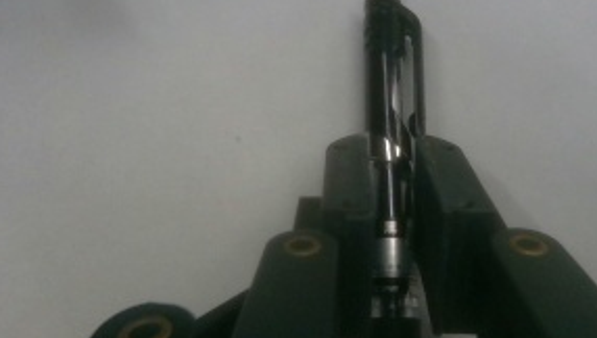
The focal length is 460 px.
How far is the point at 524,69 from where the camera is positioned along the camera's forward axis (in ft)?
0.393

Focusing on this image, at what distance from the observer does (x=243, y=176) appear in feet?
0.385

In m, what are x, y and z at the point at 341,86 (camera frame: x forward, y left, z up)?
(0.124, -0.012, 0.023)

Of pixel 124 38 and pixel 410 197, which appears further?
pixel 124 38

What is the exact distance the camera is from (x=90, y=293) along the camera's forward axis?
111mm

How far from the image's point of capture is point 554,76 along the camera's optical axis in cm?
11.8

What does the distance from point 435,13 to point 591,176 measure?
6.4 cm

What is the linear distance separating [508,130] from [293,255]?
3.07 inches

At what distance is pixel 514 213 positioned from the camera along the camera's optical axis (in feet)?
0.344

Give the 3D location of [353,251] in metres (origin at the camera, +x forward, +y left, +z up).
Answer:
(0.067, -0.008, -0.012)

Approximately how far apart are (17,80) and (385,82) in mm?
106

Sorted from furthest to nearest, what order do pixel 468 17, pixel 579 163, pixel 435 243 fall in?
1. pixel 468 17
2. pixel 579 163
3. pixel 435 243

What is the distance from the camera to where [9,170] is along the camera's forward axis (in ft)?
0.413

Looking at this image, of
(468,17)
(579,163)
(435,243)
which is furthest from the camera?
(468,17)

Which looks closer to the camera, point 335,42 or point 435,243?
point 435,243

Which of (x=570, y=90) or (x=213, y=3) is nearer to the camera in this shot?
(x=570, y=90)

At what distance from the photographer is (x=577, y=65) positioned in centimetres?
11.9

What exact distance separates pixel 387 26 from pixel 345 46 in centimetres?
2.4

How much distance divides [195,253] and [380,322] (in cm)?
5.0

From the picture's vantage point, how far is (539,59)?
0.396 ft

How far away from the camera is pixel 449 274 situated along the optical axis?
0.223ft

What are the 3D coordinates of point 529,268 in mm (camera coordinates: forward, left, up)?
(58, -31, -13)
